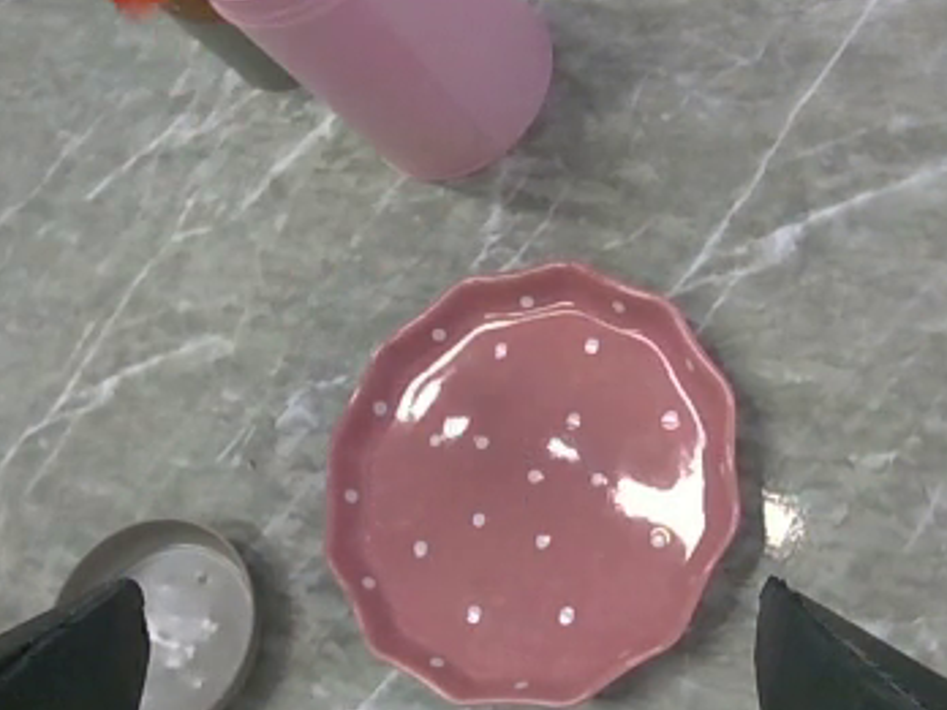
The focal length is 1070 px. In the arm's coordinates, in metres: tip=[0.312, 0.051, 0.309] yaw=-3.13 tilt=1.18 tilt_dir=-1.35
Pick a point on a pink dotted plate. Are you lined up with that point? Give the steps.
Pink dotted plate: at (532, 455)
Where the gripper would land, going straight down: (825, 701)
Error right in the image ≈ -0.117 m
Error up in the image ≈ 0.108 m
Image right, in the arm's axes = (cos(yaw), sin(yaw)) = (cos(-3.13), sin(-3.13)) = (-1.000, -0.012)
Image up, in the arm's axes = (-sin(yaw), cos(yaw)) = (0.012, -1.000)
Move = error right × image right + error up × image up = -0.117 × (-1.000, -0.012) + 0.108 × (0.012, -1.000) = (0.118, -0.107) m
Goal = tip + move = (0.312, 0.051) + (0.118, -0.107) = (0.430, -0.056) m
Length of the move = √(0.118² + (-0.107)²) = 0.159 m
Lined up (within 0.02 m)? 0.159 ≥ 0.02, so no
